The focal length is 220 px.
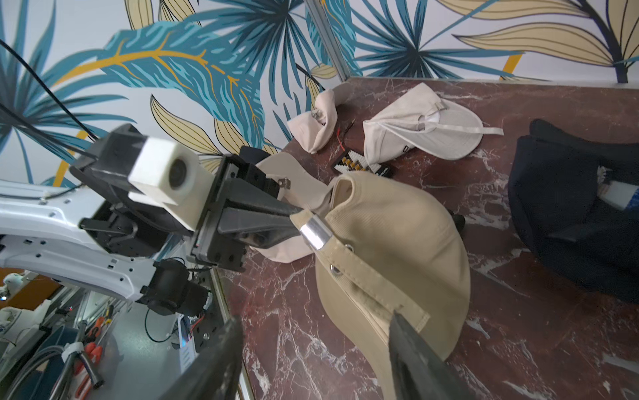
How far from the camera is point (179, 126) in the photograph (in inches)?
25.58

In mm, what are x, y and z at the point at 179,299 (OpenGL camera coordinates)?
(-270, -192, -449)

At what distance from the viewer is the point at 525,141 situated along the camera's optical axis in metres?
0.238

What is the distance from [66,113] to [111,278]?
0.411 m

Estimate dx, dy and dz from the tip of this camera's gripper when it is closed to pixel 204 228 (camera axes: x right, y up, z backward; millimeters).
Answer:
(-95, 26, -98)

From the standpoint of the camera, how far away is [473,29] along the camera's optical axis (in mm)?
451

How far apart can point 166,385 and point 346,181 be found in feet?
1.889

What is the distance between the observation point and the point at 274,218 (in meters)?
0.184

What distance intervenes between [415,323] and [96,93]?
0.767m

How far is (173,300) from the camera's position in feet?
1.439

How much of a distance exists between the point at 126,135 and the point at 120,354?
74.6 cm

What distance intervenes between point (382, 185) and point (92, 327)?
3.375 feet

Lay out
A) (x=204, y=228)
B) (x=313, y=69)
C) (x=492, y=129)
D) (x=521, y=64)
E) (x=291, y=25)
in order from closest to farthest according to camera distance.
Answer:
(x=204, y=228) → (x=492, y=129) → (x=521, y=64) → (x=291, y=25) → (x=313, y=69)

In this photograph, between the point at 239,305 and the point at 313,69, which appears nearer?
the point at 239,305

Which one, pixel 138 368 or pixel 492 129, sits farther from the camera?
pixel 138 368

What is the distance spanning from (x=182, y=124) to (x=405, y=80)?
2.123ft

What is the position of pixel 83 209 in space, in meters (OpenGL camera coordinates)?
(-0.277, -0.014, -0.268)

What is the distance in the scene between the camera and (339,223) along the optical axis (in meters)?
0.167

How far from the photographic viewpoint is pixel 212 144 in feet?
2.341

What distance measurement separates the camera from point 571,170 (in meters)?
0.239

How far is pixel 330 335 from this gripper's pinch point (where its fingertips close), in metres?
0.304

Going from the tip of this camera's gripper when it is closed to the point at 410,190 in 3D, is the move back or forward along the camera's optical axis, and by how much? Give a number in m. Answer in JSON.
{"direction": "forward", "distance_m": 0.085}

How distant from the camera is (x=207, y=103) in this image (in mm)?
664

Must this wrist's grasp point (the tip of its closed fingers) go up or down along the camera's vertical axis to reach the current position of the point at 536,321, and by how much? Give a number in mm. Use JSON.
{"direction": "down", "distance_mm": 79}

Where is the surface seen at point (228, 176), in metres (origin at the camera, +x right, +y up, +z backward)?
(-0.082, 0.018, -0.214)

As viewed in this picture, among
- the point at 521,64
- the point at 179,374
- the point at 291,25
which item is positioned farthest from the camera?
the point at 291,25

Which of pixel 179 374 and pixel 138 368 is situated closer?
pixel 179 374
